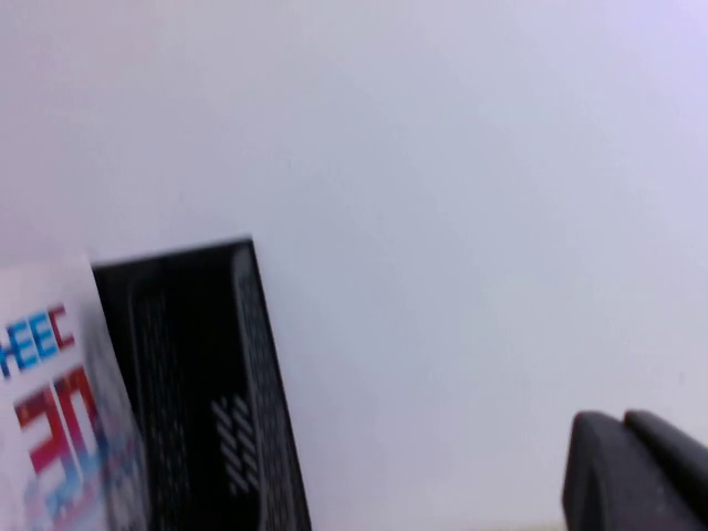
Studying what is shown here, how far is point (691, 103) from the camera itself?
460 mm

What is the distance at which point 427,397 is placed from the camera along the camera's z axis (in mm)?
494

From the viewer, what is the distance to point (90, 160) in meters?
0.488

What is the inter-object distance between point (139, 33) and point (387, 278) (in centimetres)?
24.7

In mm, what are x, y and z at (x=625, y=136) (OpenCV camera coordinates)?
(193, -95, 465)

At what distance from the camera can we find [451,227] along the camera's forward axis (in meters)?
0.478

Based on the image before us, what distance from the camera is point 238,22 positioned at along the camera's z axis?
470mm

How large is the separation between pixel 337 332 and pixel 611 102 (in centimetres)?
24.9

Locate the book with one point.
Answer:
[50, 409]

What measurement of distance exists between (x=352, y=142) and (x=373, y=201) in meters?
0.045

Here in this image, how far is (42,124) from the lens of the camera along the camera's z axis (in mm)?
487

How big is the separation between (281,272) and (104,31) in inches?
8.30

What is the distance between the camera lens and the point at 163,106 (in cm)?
48.0

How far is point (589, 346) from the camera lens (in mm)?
483

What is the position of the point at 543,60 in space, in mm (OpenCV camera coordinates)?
(136, -147, 462)
